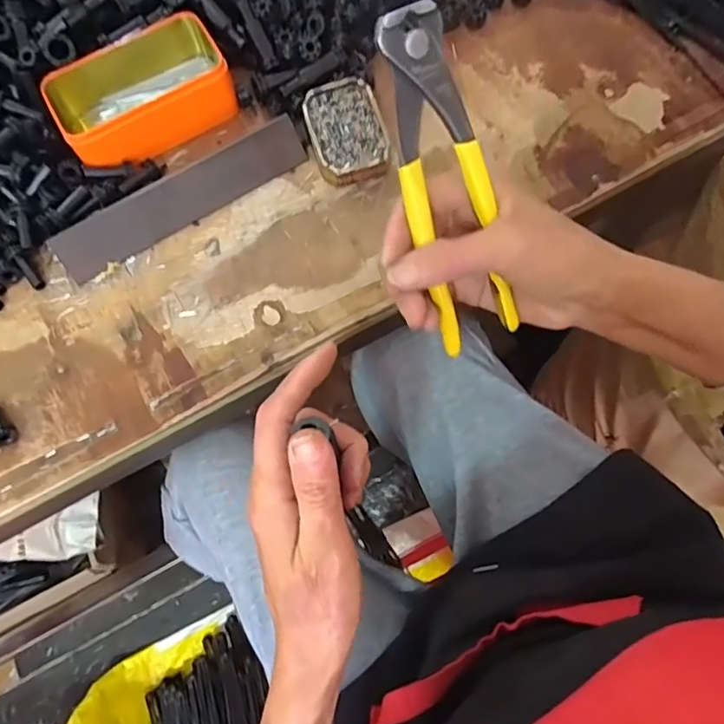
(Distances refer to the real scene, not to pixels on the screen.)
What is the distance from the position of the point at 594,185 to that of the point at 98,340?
0.418 meters

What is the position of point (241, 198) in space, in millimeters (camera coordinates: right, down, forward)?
(-101, -136, 466)

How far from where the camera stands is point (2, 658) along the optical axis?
88.5cm

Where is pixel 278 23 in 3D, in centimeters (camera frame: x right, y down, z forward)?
(-7.2, -29.1, 48.9)

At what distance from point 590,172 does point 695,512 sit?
1.042ft

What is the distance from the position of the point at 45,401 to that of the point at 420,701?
365 mm

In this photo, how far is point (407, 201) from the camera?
0.892 ft

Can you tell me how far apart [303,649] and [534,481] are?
0.283 metres

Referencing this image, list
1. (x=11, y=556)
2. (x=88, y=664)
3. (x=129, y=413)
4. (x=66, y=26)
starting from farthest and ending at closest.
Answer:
(x=88, y=664) → (x=11, y=556) → (x=66, y=26) → (x=129, y=413)

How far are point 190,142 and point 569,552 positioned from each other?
49.6 cm

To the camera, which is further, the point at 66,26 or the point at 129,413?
the point at 66,26

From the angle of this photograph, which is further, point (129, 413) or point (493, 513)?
point (493, 513)

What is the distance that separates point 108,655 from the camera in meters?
1.015

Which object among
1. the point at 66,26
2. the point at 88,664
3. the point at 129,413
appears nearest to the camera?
the point at 129,413

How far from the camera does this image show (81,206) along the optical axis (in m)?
0.450

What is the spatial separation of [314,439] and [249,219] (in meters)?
0.285

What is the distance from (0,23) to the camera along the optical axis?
45.2 centimetres

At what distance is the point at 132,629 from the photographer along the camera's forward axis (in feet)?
3.395

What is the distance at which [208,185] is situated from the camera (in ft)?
1.510

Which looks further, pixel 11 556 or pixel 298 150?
pixel 11 556

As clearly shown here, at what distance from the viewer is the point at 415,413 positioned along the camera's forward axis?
1.623 ft

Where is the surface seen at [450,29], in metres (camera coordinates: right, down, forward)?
(0.081, -0.302, 0.512)

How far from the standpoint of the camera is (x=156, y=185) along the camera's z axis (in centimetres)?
44.9
